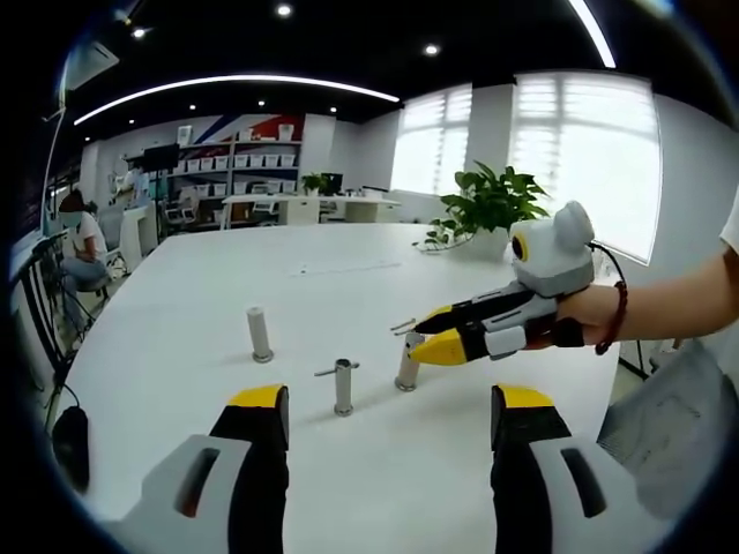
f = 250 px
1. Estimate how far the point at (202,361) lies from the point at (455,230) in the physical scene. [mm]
805 millimetres
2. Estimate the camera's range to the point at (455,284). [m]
0.569 metres
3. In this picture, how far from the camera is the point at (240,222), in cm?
400.0 centimetres
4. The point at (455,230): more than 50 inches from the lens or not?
no
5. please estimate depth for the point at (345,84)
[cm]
297.4 centimetres
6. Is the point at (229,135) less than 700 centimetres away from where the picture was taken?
yes
